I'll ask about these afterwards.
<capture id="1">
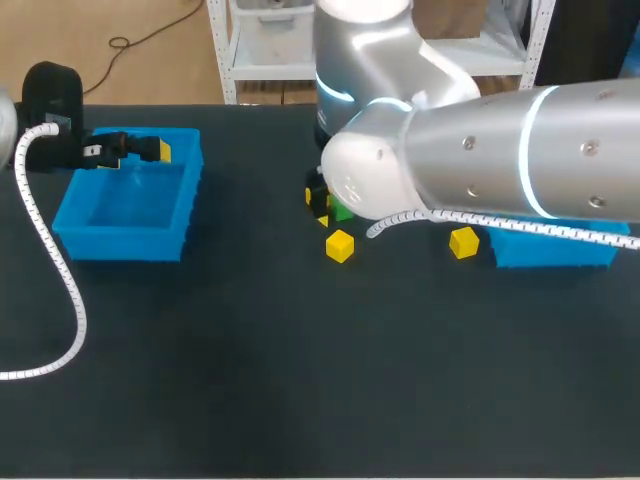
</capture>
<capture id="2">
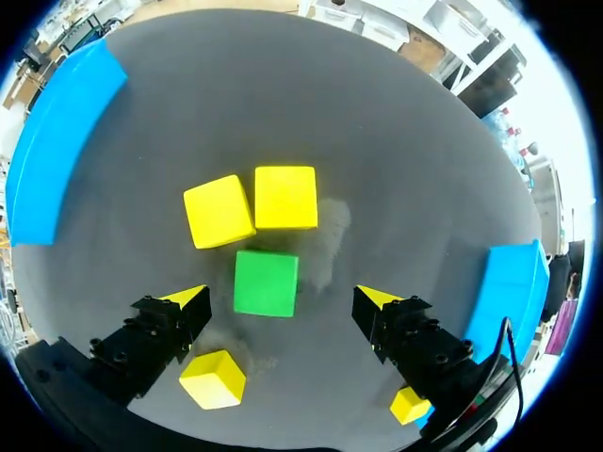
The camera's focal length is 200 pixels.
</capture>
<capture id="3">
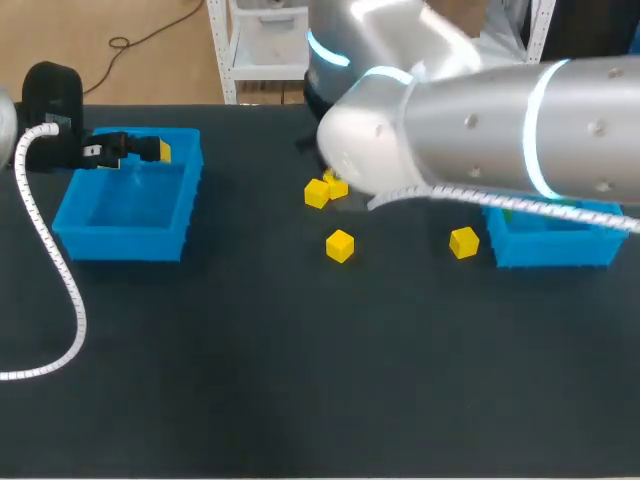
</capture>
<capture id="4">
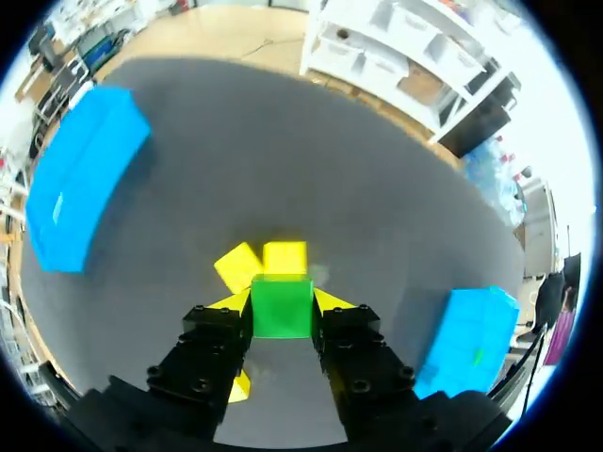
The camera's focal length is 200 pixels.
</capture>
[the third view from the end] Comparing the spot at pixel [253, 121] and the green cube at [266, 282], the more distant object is the spot at pixel [253, 121].
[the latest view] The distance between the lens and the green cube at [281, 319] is 10.2 centimetres.
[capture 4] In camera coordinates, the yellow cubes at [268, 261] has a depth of 14.4 centimetres.
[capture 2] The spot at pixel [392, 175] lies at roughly 12.3 centimetres from the camera.
